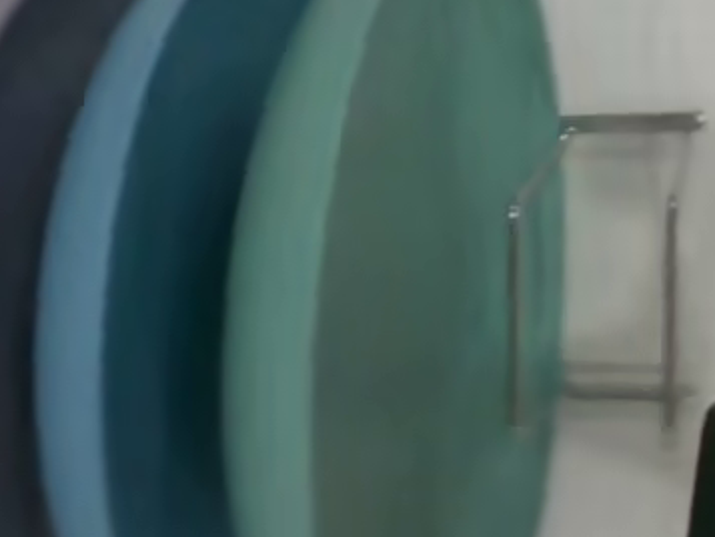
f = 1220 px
1. Can you estimate how far the spot at pixel (615, 107) is from the spot at pixel (243, 411) (m)?
0.210 m
2. Is the spot at pixel (313, 245) nearer the camera than the spot at pixel (615, 107), or is it the reverse?
the spot at pixel (313, 245)
3. Please compute the straight-line distance between the spot at pixel (561, 29) and the spot at pixel (347, 85). In m, please.
0.191 m
4. Estimate, in the real 3D scene, the distance from the spot at pixel (313, 245) to the spot at pixel (119, 209). In m, please.
0.036 m
5. What distance separates the spot at pixel (119, 209) from the camera (m)?
0.213 m
6. So how far away from us is the spot at pixel (347, 85) in this picture (m)?
0.206 m
7. Looking at this photo, what's the depth of the spot at pixel (561, 29) (m)?
0.381 m
